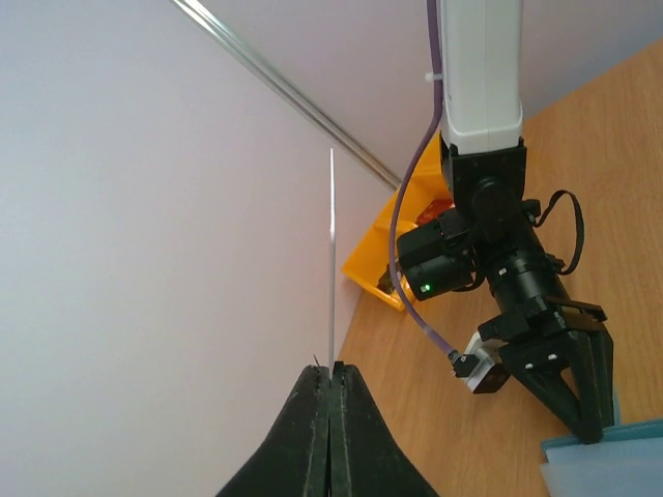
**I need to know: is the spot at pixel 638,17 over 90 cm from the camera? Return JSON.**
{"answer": false}

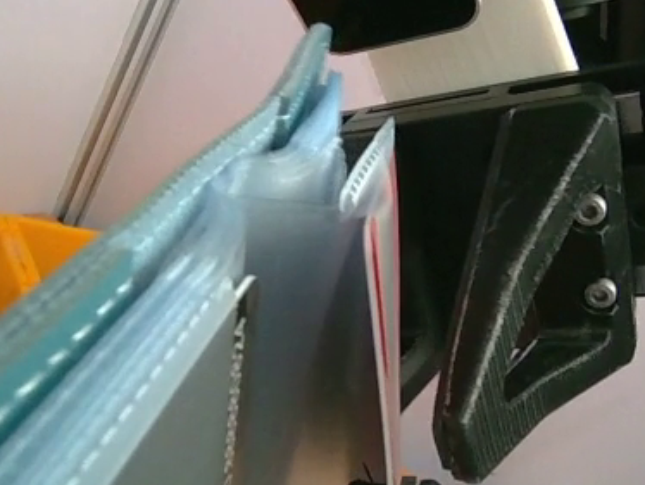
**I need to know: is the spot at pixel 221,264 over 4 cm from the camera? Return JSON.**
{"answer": true}

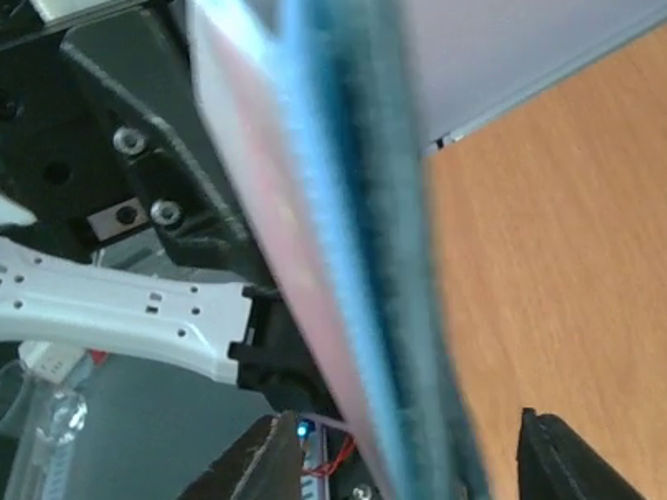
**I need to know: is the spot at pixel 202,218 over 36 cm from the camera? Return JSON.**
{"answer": false}

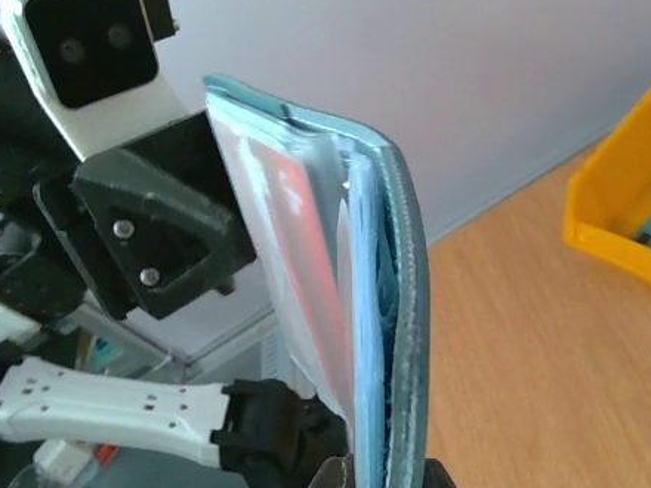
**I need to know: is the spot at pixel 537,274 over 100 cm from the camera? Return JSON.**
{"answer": false}

